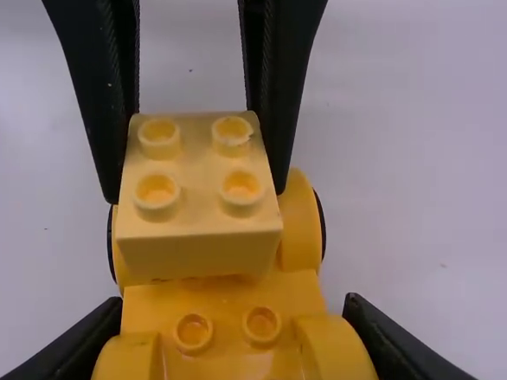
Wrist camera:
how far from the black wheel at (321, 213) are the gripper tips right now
0.04 metres.
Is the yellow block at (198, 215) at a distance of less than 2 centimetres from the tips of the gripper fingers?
No.
